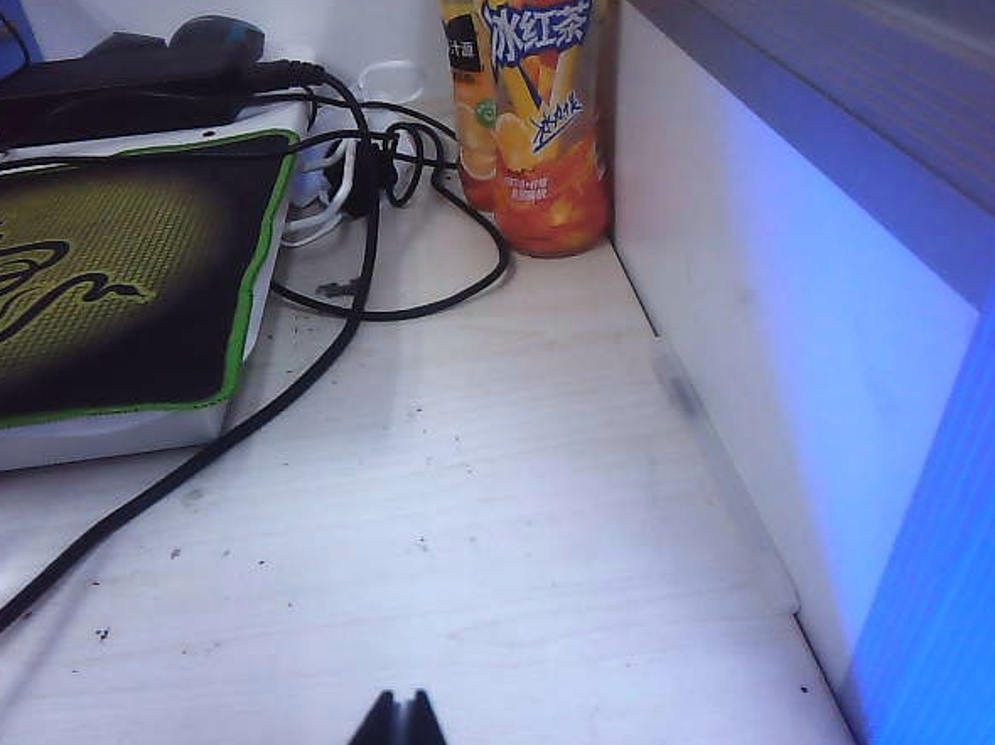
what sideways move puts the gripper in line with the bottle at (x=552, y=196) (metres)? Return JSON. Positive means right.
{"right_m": 0.045}
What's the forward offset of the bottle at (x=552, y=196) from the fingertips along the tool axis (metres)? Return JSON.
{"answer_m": 0.357}
